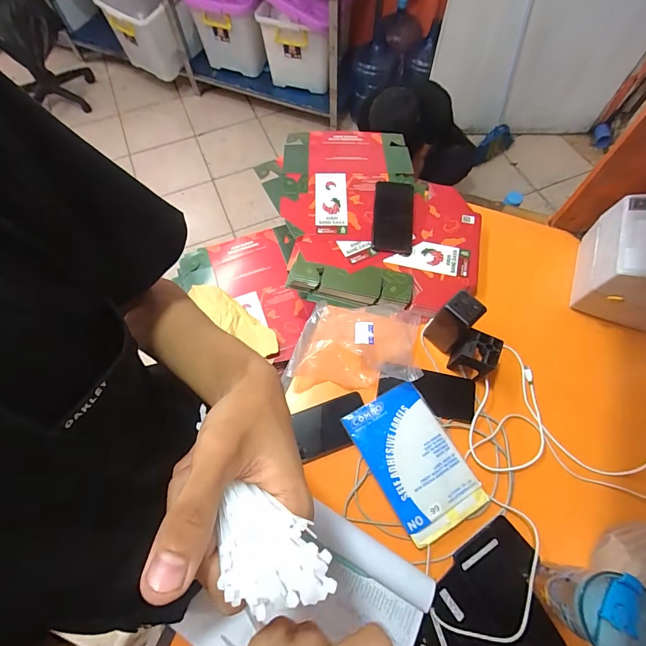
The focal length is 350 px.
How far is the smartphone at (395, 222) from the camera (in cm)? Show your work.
Edge pixels: (395, 182), (391, 253)
Real size parallel to the image plane: about 14.8 cm
Apparent size = sqrt((395 - 391)^2 + (253 - 182)^2) = 71 px
Depth = focal length * real size / apparent size = 350 * 14.8 / 71 = 73.0 cm
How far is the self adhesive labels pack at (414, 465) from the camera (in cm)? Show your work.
Edge pixels: (373, 400), (456, 526)
Real size parallel to the image plane: about 24.5 cm
Apparent size = sqrt((456 - 373)^2 + (526 - 400)^2) = 151 px
Depth = focal length * real size / apparent size = 350 * 24.5 / 151 = 56.8 cm
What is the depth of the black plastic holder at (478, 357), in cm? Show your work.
Edge pixels: (453, 348), (497, 366)
Real size parallel to the image plane: about 8.3 cm
Apparent size = sqrt((497 - 453)^2 + (366 - 348)^2) = 48 px
Depth = focal length * real size / apparent size = 350 * 8.3 / 48 = 60.5 cm
